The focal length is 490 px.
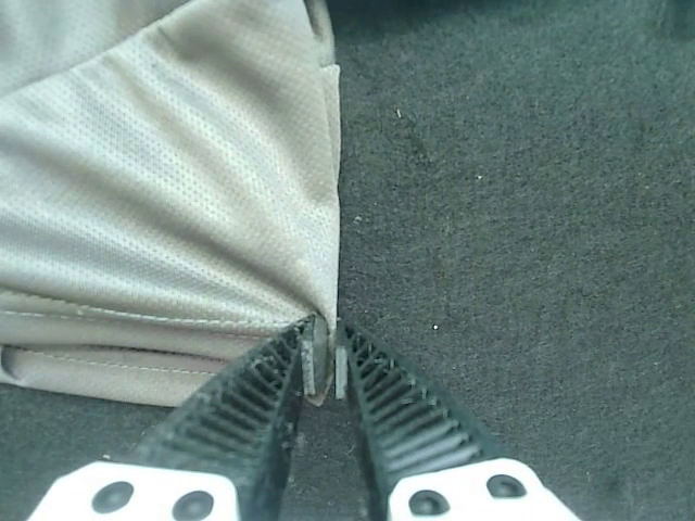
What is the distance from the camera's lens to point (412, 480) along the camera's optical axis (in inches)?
3.04

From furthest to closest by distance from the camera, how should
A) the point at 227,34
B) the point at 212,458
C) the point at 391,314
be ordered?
1. the point at 391,314
2. the point at 227,34
3. the point at 212,458

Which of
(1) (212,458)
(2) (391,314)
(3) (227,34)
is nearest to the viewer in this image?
(1) (212,458)

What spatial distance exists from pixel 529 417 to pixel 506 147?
0.092 m

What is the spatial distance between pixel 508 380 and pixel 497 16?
113 millimetres

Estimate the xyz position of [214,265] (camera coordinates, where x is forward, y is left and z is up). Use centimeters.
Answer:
(12.8, 3.3, -0.3)

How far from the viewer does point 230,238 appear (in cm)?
12.5

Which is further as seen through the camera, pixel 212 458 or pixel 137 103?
pixel 137 103

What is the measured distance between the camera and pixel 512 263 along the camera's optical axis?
15.6 cm

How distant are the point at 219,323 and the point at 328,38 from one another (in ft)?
0.268

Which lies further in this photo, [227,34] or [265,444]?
[227,34]

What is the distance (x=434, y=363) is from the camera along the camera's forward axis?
0.537 feet

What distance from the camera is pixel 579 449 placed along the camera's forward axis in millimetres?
175

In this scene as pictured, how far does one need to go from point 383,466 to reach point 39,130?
11.7 cm

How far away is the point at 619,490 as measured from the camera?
17.9 centimetres

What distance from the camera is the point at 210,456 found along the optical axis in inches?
3.36

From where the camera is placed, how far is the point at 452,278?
0.157 m

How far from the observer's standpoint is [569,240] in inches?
6.10

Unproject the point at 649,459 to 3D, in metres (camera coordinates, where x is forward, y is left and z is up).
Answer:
(0.178, -0.111, -0.075)

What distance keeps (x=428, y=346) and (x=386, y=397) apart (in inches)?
2.61

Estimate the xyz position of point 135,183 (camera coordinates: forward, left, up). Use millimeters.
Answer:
(124, 52, 17)

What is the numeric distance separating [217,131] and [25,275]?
2.43 inches

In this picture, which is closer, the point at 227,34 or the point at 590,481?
the point at 227,34
